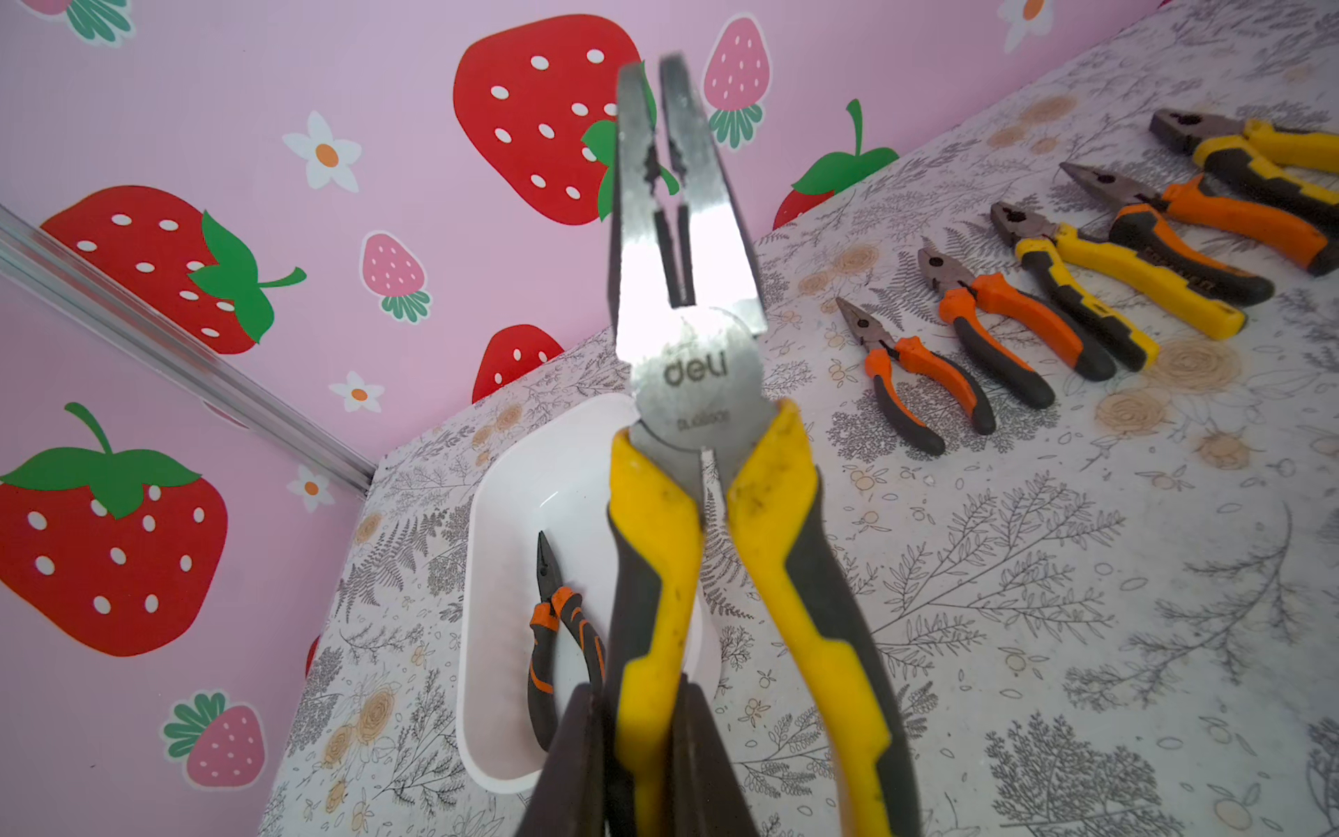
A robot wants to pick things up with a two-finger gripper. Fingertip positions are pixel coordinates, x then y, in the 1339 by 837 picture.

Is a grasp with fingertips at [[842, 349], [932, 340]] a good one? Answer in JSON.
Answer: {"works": true}

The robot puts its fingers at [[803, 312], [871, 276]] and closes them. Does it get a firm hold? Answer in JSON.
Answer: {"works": false, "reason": "misses"}

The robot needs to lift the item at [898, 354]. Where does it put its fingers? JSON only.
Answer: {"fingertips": [[853, 386], [937, 345]]}

